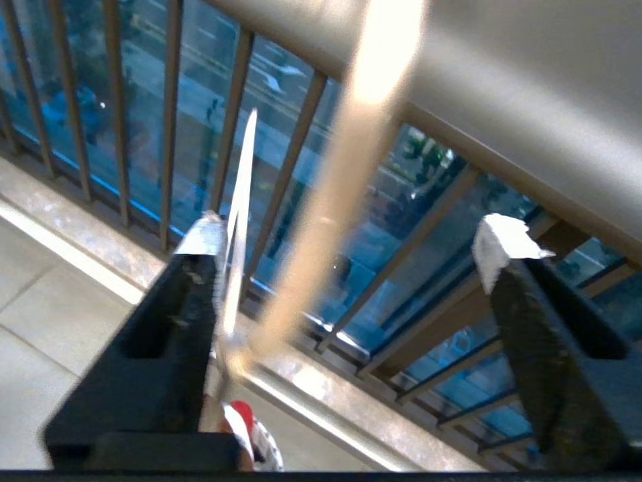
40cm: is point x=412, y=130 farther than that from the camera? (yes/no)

yes

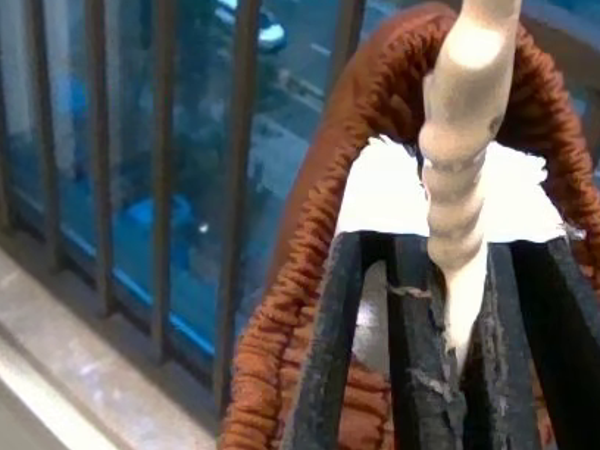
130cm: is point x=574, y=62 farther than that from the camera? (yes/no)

no

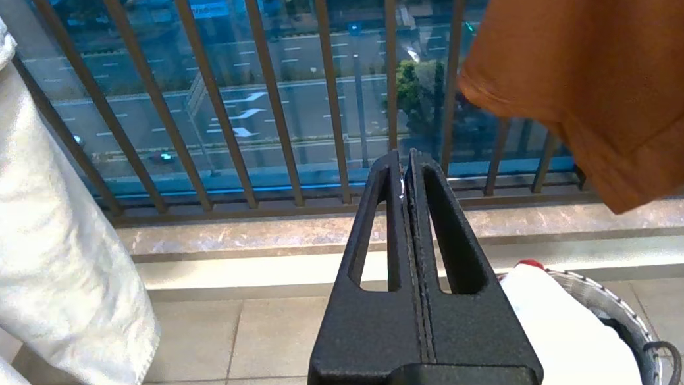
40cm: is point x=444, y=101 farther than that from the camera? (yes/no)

yes

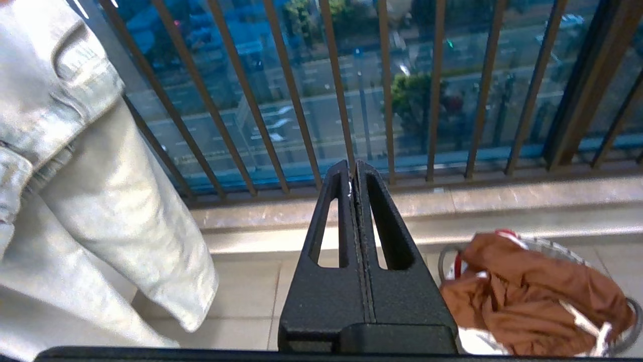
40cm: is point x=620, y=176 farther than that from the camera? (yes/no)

yes

